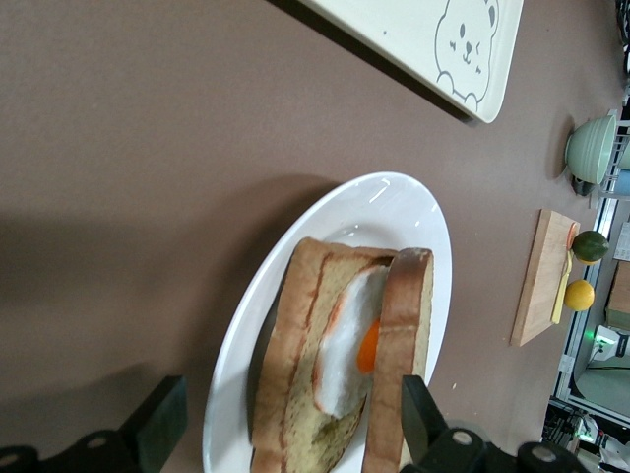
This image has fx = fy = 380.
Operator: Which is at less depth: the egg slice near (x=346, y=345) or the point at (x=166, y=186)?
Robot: point at (x=166, y=186)
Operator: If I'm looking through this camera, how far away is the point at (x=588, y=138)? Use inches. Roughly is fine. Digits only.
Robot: 26
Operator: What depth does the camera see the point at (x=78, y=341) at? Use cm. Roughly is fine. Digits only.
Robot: 14
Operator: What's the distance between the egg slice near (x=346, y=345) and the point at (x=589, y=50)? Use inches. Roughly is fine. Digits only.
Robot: 29
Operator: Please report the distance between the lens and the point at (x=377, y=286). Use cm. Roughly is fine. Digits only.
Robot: 21
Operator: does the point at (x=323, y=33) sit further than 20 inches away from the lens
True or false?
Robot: false
